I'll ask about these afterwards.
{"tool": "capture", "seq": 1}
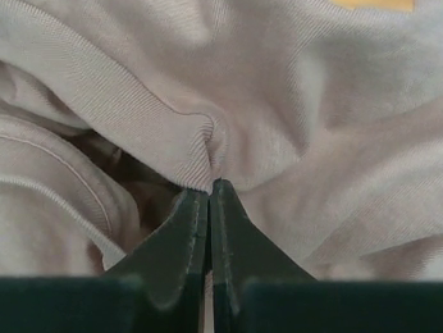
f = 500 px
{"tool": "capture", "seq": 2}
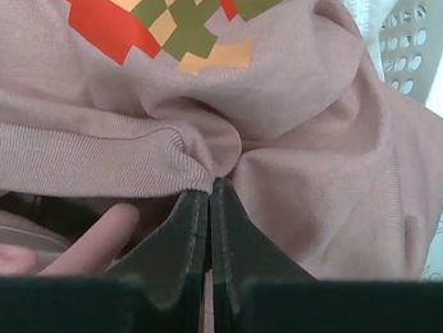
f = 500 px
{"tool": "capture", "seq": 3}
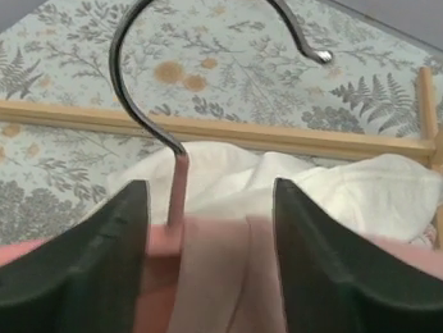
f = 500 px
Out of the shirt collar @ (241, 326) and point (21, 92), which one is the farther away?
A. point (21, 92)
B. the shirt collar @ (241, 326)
A
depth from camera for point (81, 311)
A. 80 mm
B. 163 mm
A
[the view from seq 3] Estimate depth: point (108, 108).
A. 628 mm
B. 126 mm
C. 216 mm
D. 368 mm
A
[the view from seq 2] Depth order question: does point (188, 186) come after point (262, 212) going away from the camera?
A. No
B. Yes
A
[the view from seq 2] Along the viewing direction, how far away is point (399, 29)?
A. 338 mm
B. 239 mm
B
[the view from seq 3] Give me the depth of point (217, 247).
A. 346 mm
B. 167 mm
B
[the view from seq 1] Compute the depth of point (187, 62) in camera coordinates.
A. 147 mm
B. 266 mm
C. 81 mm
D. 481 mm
A
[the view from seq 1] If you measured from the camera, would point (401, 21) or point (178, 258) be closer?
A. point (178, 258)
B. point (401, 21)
A
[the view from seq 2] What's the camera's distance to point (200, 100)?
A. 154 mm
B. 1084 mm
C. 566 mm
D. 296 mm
A
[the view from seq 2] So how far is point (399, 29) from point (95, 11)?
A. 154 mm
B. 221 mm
A
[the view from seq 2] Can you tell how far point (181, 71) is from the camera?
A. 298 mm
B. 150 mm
B
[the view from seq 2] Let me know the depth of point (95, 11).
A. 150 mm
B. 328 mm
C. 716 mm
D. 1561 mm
A
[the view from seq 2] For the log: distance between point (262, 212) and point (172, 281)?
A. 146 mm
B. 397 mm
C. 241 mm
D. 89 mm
D
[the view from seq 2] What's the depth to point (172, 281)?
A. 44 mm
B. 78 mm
B
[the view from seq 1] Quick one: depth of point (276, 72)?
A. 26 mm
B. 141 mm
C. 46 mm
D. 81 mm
B
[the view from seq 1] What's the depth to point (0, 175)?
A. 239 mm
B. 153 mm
B
